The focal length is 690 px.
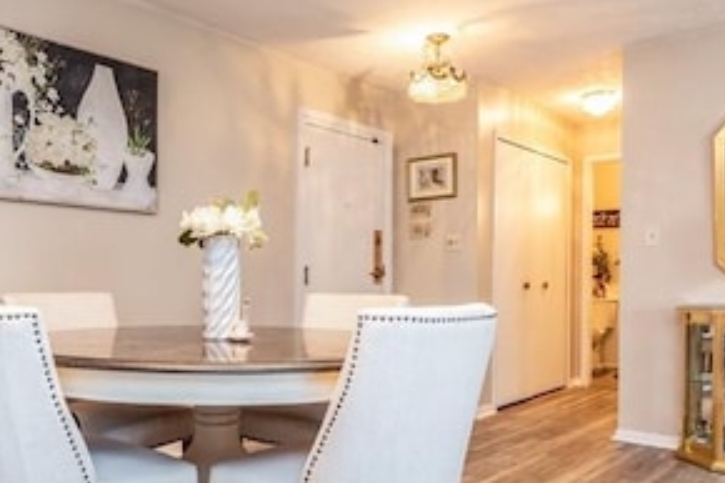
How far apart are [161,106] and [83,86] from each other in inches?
18.4

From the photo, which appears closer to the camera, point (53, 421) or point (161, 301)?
point (53, 421)

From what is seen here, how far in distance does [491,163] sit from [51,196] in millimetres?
3012

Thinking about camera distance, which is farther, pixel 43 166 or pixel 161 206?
pixel 161 206

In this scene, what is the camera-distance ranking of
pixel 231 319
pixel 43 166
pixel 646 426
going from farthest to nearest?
pixel 646 426 > pixel 43 166 > pixel 231 319

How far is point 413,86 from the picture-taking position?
133 inches

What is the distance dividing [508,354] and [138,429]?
3.54 meters

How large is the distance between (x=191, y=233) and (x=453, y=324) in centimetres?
99

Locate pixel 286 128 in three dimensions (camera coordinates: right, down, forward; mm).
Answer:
(-490, -677, 4218)

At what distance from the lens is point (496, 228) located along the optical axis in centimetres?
494

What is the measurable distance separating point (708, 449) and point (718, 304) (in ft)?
2.49

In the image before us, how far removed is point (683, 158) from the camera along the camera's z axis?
4.10 meters

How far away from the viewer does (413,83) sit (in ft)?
11.1

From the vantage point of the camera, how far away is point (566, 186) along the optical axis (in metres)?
6.10

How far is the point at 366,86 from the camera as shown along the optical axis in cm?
489

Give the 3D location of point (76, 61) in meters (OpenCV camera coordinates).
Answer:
(-1.30, -0.81, 3.01)

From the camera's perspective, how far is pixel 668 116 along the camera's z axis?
415 centimetres

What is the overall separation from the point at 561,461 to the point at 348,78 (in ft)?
8.91

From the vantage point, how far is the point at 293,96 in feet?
14.1

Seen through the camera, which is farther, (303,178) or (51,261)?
(303,178)

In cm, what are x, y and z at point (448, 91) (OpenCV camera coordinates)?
(38, -70, 340)

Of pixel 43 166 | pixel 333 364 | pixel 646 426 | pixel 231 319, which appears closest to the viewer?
pixel 333 364

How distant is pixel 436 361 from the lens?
4.75ft
